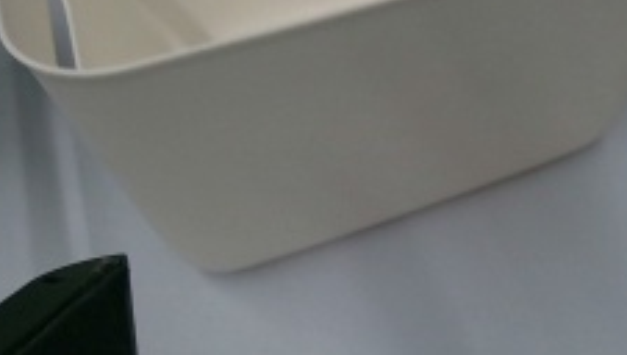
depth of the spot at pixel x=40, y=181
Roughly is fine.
35cm

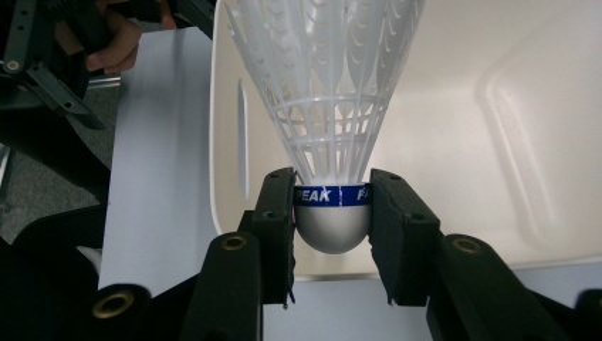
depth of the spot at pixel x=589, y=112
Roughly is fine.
22cm

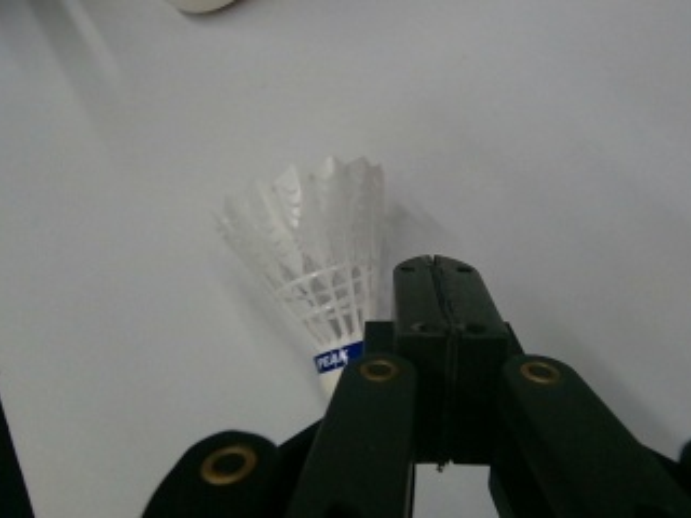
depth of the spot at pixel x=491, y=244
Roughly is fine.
18cm

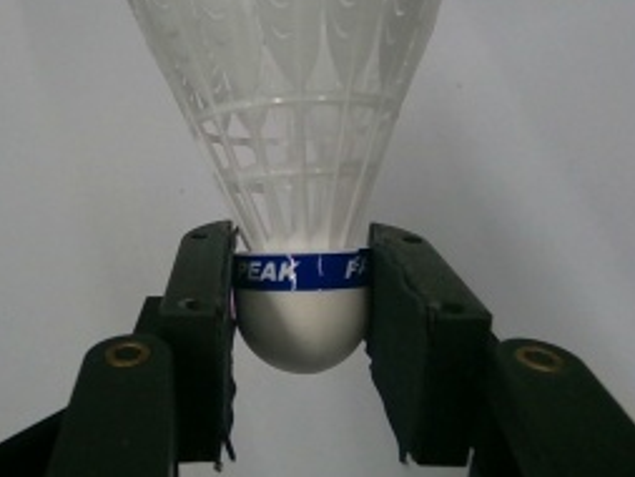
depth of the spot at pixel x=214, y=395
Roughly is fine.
7cm

